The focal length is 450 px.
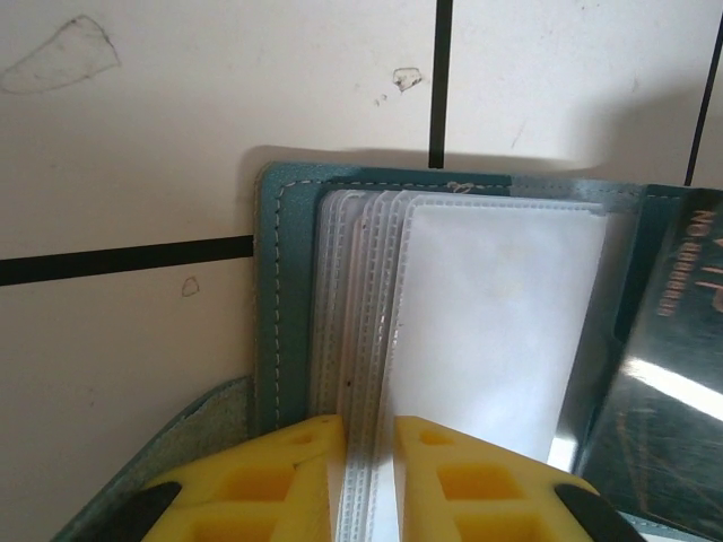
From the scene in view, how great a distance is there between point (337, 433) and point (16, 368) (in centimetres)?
5.4

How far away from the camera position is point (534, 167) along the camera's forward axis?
10.9 cm

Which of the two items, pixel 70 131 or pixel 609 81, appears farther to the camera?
pixel 609 81

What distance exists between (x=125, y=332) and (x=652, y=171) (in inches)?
5.67

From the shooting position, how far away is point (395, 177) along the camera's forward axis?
8.7 centimetres

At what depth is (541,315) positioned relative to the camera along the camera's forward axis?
0.10 meters

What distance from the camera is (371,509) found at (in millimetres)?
96

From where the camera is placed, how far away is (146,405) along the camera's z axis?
0.08 metres

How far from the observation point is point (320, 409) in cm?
8.8

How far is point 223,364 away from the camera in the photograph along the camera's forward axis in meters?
0.09

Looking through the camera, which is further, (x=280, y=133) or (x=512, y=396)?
(x=512, y=396)

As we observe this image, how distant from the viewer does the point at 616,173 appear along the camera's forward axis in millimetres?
124

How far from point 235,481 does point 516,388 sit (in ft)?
0.22

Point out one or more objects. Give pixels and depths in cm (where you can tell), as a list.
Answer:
- clear plastic sleeves (356, 339)
- dark glossy card (667, 384): 10.6 cm
- white rectangular card (497, 328): 9.7 cm

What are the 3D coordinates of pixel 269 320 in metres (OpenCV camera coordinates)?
(-0.016, 0.008, 0.081)

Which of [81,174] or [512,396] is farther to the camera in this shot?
[512,396]

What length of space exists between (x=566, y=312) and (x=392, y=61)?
0.07m

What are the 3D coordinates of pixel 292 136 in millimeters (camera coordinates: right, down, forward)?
(-12, -24, 79)
